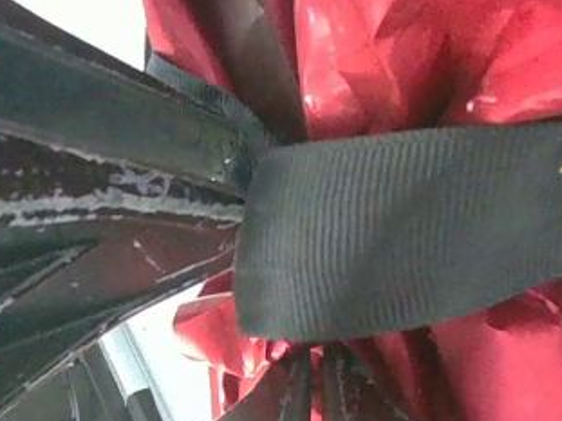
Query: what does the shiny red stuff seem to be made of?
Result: it looks like thin, crinkly plastic or foil.
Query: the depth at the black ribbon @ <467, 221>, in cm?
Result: Approximately 9.2 centimetres.
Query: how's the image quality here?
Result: it's a bit soft and grainy, with washed-out bright areas in the background.
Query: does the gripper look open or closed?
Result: it looks closed, or nearly so, with the dark strap coming out from its tip.
